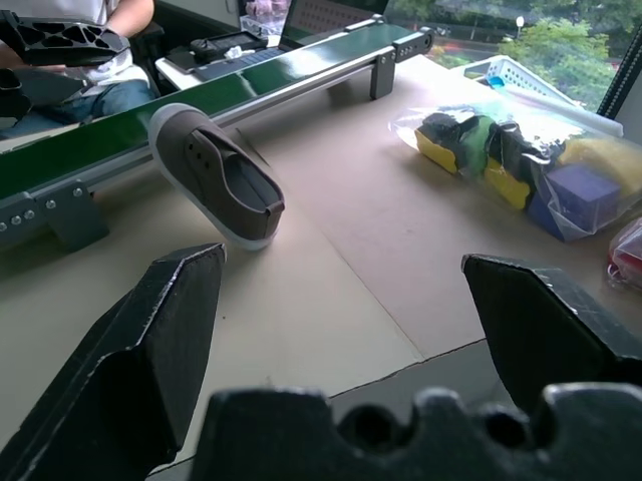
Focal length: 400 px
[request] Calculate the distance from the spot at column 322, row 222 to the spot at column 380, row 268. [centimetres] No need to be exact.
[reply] 8 cm
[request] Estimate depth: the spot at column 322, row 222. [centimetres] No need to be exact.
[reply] 39 cm
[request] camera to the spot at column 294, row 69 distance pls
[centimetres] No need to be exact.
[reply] 50 cm
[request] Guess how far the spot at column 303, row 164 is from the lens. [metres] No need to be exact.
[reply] 0.46 m
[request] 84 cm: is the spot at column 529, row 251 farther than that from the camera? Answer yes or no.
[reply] no
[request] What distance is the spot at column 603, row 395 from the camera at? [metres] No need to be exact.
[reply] 0.05 m
